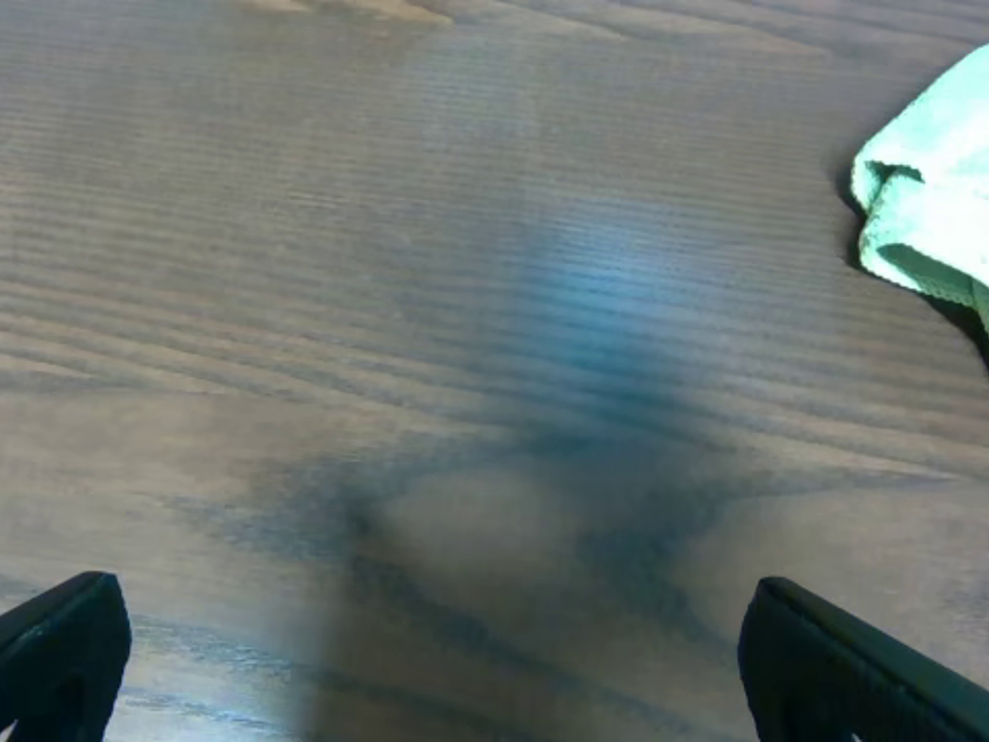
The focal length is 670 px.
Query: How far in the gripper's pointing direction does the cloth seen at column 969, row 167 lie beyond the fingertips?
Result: 17 cm
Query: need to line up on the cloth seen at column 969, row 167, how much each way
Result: right by 19 cm, up by 3 cm
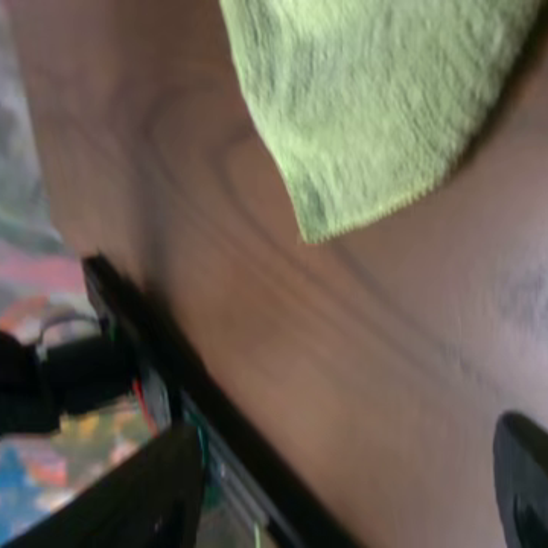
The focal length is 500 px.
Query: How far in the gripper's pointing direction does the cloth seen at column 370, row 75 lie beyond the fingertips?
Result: 9 cm
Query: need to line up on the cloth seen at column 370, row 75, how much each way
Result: right by 1 cm, up by 6 cm
